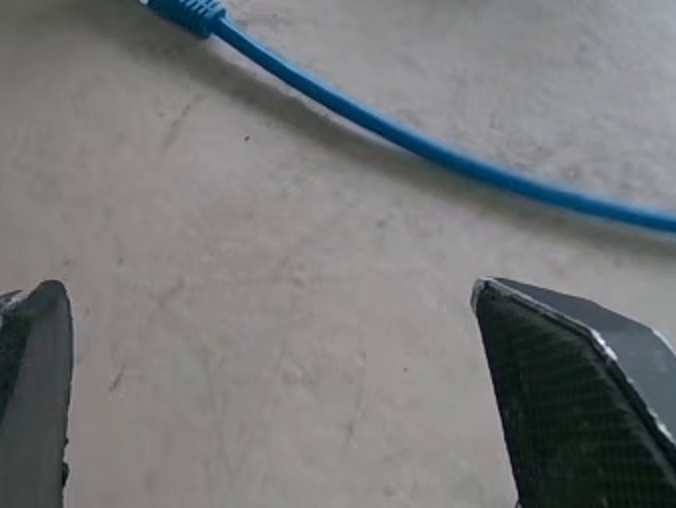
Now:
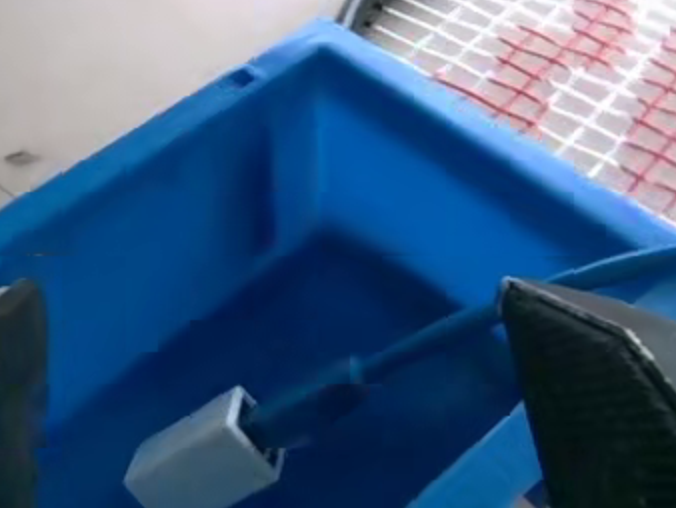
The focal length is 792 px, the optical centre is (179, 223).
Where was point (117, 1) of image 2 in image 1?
out of view
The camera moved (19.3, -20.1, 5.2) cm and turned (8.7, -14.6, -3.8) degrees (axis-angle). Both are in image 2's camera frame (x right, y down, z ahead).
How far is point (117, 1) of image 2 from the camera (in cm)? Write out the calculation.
Match in image 1: out of view, so can't triangulate
Depth ≈ 36.9 cm
